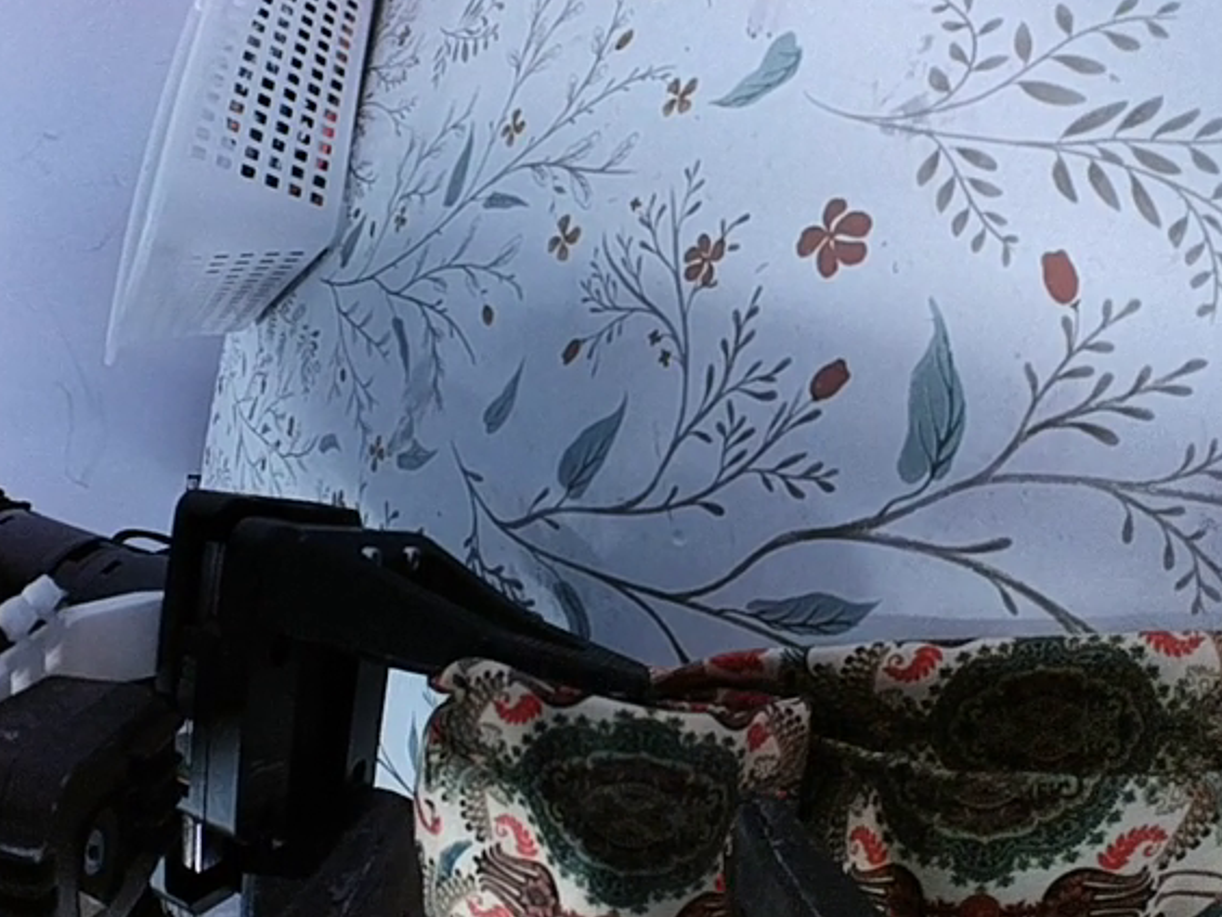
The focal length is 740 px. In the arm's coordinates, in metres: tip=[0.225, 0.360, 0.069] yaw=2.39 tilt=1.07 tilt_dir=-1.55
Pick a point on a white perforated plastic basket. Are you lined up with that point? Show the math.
White perforated plastic basket: pixel (241, 185)
Where the gripper would land if lowered vertically: (627, 818)
Gap right in the image ≈ -0.225 m
Gap up in the image ≈ 0.229 m
Image right, in the arm's axes = (cos(yaw), sin(yaw)) = (cos(2.39), sin(2.39)) = (-0.731, 0.683)
Image up, in the arm's axes = (-sin(yaw), cos(yaw)) = (-0.683, -0.731)
Move = gap right * image right + gap up * image up = -0.225 * (-0.731, 0.683) + 0.229 * (-0.683, -0.731) = (0.008, -0.321) m
Target = tip + move = (0.225, 0.360) + (0.008, -0.321) = (0.233, 0.039) m
Distance to move = sqrt(0.008^2 + (-0.321)^2) = 0.321 m
Lined up (within 0.02 m)? 0.321 >= 0.02, so no
